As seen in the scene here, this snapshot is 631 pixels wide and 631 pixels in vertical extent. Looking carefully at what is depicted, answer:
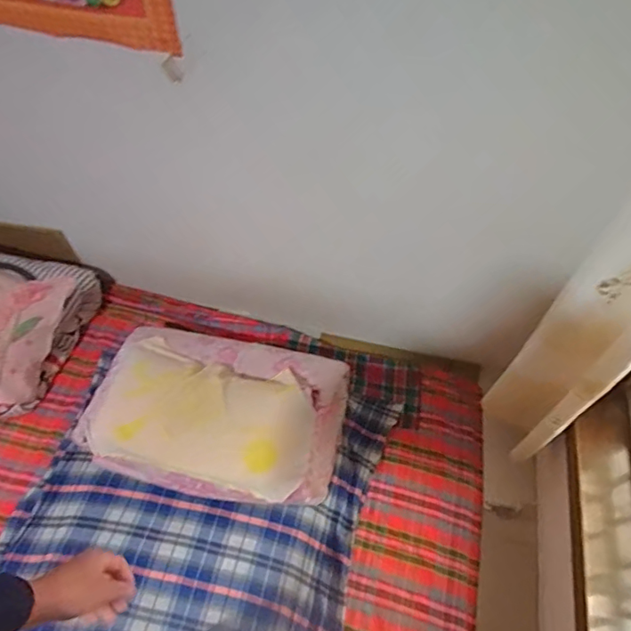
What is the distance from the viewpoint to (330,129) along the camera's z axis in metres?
1.572

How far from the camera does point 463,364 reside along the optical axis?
5.996 feet

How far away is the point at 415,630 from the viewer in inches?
51.34

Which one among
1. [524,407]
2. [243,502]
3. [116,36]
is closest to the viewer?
[116,36]

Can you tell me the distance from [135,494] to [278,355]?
0.601 metres

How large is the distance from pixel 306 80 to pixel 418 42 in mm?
357

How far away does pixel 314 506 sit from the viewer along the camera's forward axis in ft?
4.925

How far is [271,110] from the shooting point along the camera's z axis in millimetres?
1452

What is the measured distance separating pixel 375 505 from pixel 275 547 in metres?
0.310

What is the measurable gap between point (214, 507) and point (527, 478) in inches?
36.40

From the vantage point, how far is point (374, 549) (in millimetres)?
1431

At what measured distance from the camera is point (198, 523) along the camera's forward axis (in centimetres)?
150.2

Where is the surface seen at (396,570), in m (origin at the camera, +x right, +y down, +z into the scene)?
(0.222, 0.698, 1.400)

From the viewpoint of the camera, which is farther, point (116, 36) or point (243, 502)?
point (243, 502)

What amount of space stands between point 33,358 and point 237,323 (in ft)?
2.273

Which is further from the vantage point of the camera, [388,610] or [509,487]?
[509,487]

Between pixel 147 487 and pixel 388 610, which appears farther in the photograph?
pixel 147 487

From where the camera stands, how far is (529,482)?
4.904 feet

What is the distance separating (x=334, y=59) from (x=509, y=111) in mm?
598

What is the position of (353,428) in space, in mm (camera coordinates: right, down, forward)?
(122, 362, 1637)

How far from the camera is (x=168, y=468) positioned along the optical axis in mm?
1428

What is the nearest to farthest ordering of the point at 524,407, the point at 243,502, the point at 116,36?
the point at 116,36, the point at 524,407, the point at 243,502

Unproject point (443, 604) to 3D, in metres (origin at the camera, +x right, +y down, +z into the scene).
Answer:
(0.336, 0.760, 1.341)
